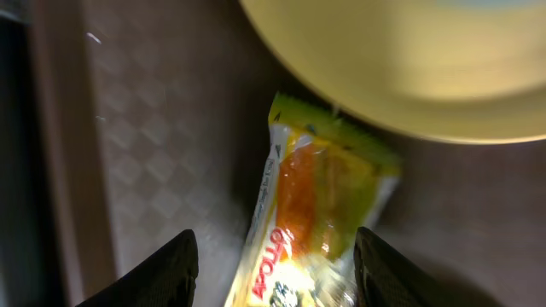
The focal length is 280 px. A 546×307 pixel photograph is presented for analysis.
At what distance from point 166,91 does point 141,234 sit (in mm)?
69

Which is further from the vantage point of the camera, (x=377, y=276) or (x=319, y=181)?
(x=319, y=181)

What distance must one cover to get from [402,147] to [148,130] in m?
0.113

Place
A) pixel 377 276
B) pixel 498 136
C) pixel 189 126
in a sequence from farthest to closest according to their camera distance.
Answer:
pixel 189 126 → pixel 498 136 → pixel 377 276

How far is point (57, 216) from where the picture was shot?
13.1 cm

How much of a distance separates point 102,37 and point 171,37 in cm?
3.5

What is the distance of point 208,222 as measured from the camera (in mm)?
127

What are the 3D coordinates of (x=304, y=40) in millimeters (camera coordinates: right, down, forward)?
(14, -46, 115)

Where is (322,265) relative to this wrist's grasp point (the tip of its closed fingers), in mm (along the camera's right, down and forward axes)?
(21, 10, 15)

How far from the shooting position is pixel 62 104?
0.431 feet

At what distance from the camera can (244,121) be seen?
12.3cm

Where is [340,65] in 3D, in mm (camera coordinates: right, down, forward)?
(29, -36, 115)

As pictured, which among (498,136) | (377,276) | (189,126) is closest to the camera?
(377,276)

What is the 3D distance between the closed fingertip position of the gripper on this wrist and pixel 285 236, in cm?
1.8

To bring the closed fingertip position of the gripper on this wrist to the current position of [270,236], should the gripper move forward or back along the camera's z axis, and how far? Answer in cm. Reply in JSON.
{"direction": "forward", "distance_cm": 1.8}

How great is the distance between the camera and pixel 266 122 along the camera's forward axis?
12.1 centimetres

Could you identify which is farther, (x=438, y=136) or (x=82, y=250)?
(x=82, y=250)

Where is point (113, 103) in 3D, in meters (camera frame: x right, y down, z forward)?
(-0.075, -0.023, 0.130)

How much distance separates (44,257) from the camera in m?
0.130

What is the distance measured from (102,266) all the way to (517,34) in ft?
0.675

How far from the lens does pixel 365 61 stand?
115 mm

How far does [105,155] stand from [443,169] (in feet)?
0.497

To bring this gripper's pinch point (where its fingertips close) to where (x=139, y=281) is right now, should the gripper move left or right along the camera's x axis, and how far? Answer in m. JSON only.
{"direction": "left", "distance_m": 0.029}

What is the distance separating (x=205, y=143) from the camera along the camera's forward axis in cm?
12.5

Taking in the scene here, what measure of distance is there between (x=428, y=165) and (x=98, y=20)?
0.163m

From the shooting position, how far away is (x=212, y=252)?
0.416ft

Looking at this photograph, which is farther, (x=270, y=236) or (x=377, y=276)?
(x=270, y=236)
